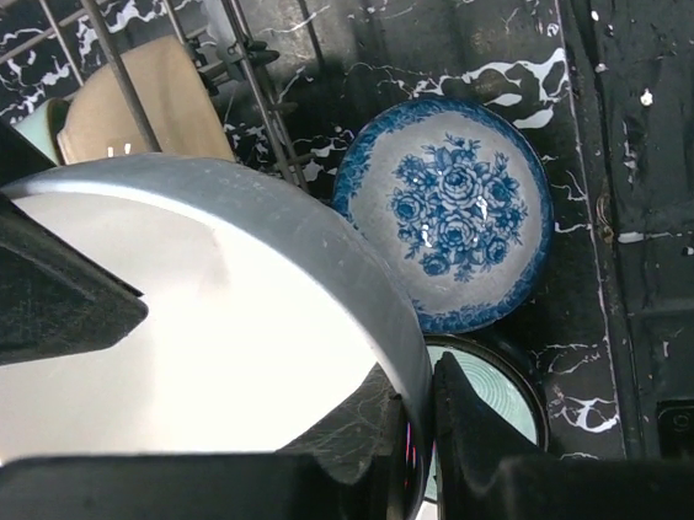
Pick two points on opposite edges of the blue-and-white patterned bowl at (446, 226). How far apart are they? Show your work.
Real size ~ 11.6 cm
Edges: (385, 111), (522, 299)
Size in the image = sqrt((522 - 385)**2 + (299 - 111)**2) = 233 px
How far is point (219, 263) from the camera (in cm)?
14.5
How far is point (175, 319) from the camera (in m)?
0.15
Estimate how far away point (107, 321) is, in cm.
11.0
